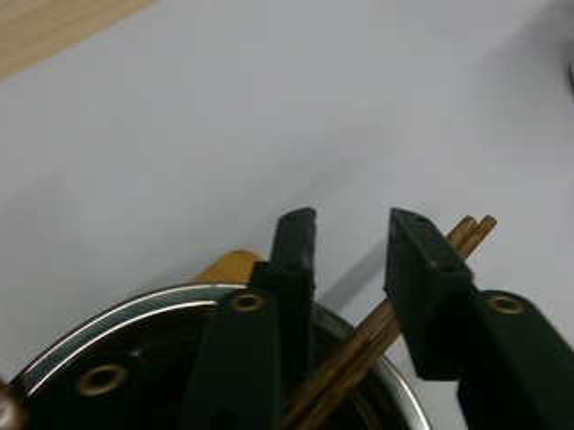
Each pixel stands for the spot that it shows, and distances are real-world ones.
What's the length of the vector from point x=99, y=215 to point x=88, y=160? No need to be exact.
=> 3 cm
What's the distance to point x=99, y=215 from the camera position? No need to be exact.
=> 19 cm
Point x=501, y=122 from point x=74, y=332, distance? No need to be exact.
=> 23 cm
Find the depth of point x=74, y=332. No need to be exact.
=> 12 cm
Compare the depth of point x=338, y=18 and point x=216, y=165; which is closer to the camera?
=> point x=216, y=165
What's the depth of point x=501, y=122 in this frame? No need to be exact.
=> 22 cm
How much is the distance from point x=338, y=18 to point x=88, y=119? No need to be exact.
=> 16 cm
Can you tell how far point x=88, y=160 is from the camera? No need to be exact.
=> 20 cm
